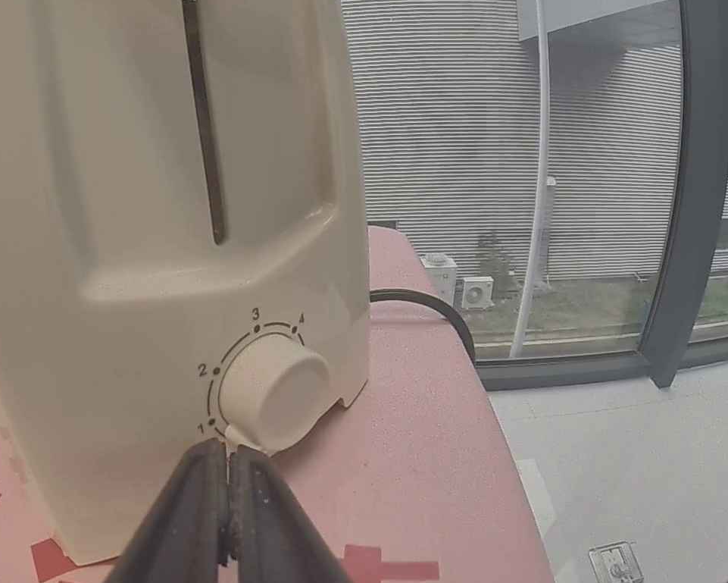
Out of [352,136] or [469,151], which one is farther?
[469,151]

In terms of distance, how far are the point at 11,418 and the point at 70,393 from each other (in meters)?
0.013

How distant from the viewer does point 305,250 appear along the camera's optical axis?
10.5 cm

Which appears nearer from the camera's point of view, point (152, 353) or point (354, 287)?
point (152, 353)

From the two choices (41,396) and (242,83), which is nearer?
(41,396)

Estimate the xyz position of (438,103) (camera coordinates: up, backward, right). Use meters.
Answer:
(0.471, -0.976, 0.212)

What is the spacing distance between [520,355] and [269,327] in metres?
1.328

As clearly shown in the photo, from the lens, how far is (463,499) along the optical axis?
0.118 metres

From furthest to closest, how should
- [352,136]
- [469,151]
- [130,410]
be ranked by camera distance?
[469,151] → [352,136] → [130,410]

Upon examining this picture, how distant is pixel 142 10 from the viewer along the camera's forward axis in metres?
0.058

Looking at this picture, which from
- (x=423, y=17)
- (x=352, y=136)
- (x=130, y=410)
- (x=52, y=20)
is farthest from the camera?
(x=423, y=17)

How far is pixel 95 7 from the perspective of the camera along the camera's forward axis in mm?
50

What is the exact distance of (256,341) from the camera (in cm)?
9.5

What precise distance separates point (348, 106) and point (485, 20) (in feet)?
3.423

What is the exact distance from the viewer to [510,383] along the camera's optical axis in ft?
4.252

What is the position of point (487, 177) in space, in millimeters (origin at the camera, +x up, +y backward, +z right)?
(297, -1066, 343)

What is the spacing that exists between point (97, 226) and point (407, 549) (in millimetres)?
112

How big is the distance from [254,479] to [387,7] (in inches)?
42.70

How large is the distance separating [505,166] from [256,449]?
1102 mm

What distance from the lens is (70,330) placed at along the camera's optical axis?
0.198 feet

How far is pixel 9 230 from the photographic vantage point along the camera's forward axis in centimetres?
4.7

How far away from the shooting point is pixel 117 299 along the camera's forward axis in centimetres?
6.6

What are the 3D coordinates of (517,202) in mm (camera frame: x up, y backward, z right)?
(223, -1043, 412)
